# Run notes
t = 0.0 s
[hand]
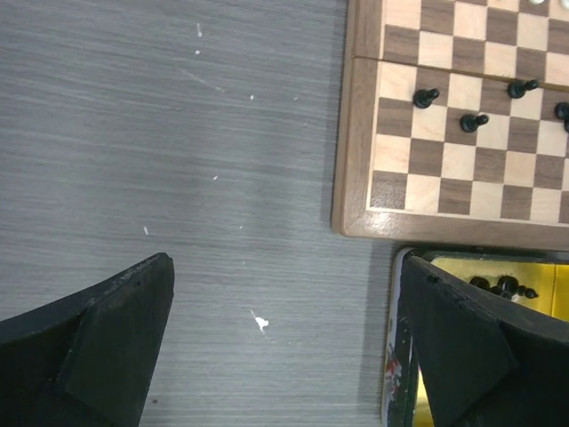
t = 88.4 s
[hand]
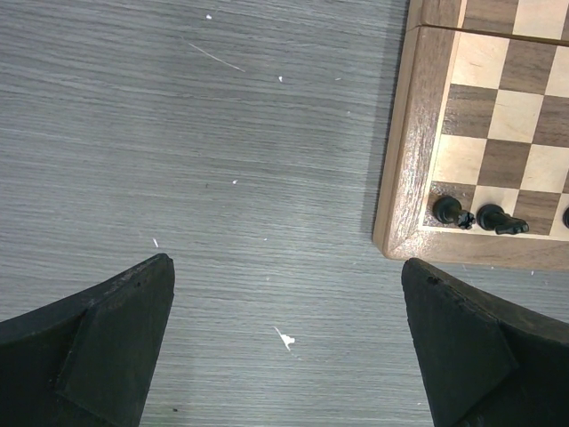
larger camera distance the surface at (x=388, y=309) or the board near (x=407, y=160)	the surface at (x=388, y=309)
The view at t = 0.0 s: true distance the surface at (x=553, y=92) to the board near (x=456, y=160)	114 mm
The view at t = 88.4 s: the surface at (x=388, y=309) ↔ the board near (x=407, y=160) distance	120 mm
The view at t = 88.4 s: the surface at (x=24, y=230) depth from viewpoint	259 mm
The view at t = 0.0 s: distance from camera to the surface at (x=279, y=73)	323 mm
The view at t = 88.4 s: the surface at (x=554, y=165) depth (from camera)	244 mm
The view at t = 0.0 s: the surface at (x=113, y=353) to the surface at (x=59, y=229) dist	239 mm
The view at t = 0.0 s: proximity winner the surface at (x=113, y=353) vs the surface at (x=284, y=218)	the surface at (x=113, y=353)
